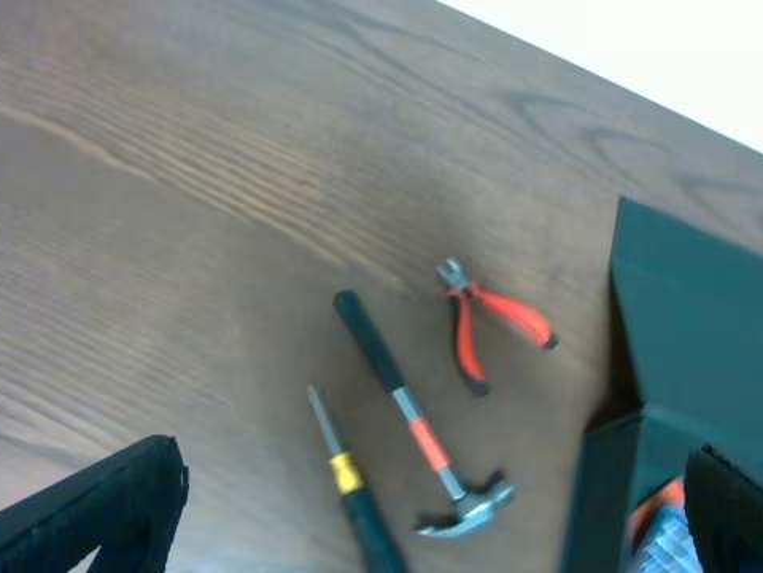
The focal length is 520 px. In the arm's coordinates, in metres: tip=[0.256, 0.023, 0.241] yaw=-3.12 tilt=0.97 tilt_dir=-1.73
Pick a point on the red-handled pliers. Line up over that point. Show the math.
Red-handled pliers: pixel (517, 311)
Spot straight below the gripper: (333, 532)
Offset right in the picture ≈ 0.124 m
Offset up in the picture ≈ 0.156 m
Picture right, in the arm's axes = (cos(yaw), sin(yaw)) = (cos(-3.12), sin(-3.12)) = (-1.000, -0.022)
Picture up, in the arm's axes = (-sin(yaw), cos(yaw)) = (0.022, -1.000)
Move = offset right · picture right + offset up · picture up = 0.124 · (-1.000, -0.022) + 0.156 · (0.022, -1.000) = (-0.121, -0.159) m
New position = tip + move = (0.256, 0.023) + (-0.121, -0.159) = (0.135, -0.136) m
Length of the move = √((-0.121)² + (-0.159)²) = 0.200 m
Lined up to begin with (within 0.02 m)? 0.200 ≥ 0.02, so no
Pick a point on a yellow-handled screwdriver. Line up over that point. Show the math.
Yellow-handled screwdriver: pixel (367, 519)
Spot straight below the gripper: (333, 532)
Offset right in the picture ≈ 0.018 m
Offset up in the picture ≈ 0.007 m
Picture right, in the arm's axes = (cos(yaw), sin(yaw)) = (cos(-3.12), sin(-3.12)) = (-1.000, -0.022)
Picture up, in the arm's axes = (-sin(yaw), cos(yaw)) = (0.022, -1.000)
Move = offset right · picture right + offset up · picture up = 0.018 · (-1.000, -0.022) + 0.007 · (0.022, -1.000) = (-0.018, -0.007) m
New position = tip + move = (0.256, 0.023) + (-0.018, -0.007) = (0.238, 0.016) m
Length of the move = √((-0.018)² + (-0.007)²) = 0.019 m
Lined up to begin with (within 0.02 m)? 0.019 < 0.02, so yes
